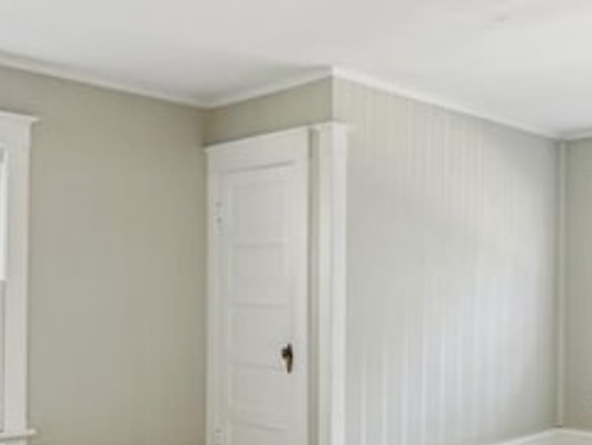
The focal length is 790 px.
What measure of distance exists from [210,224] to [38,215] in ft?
3.49

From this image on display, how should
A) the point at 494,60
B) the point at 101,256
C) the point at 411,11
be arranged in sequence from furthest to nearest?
1. the point at 101,256
2. the point at 494,60
3. the point at 411,11

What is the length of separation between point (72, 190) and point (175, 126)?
82 cm

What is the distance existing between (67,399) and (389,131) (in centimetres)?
242

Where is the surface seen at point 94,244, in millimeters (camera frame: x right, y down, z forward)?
(-1142, 149, 4861)

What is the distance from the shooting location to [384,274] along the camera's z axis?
4661mm

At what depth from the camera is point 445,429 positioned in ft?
16.1

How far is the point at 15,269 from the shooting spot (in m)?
4.51

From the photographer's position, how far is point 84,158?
4.87m

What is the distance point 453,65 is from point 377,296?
1374 mm

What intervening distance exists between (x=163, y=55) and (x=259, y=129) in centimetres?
80

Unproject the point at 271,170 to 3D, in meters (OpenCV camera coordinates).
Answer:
(-0.12, -0.29, 4.83)

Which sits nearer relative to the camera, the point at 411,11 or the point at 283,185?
the point at 411,11

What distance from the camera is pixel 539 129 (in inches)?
225

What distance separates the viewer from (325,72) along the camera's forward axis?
14.7 feet

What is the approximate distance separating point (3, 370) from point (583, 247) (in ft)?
13.1

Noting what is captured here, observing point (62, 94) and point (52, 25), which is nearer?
point (52, 25)

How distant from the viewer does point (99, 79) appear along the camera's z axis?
4.94m

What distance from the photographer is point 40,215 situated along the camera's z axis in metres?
4.67

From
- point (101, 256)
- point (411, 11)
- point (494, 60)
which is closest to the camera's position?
point (411, 11)

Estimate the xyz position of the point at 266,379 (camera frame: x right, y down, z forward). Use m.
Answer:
(-0.16, 0.96, 4.76)

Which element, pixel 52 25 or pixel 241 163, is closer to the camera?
pixel 52 25

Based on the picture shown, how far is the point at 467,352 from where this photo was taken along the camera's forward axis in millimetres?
5112
